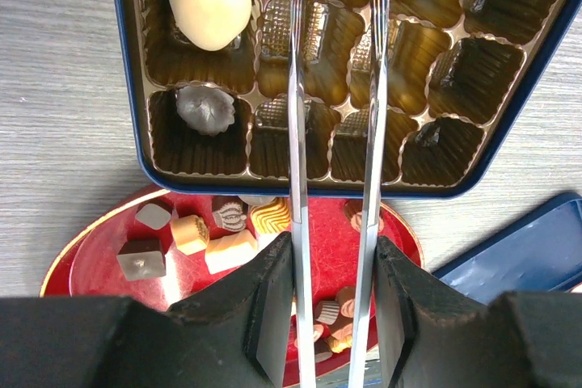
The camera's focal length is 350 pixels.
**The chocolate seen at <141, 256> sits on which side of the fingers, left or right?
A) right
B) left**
B

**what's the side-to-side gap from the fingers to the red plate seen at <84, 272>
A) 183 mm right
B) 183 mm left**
B

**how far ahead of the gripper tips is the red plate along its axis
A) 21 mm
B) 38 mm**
B

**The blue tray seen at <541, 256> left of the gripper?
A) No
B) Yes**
A

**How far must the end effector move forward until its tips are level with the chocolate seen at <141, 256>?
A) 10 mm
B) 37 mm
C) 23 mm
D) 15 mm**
B

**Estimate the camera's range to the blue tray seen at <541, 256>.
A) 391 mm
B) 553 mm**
A

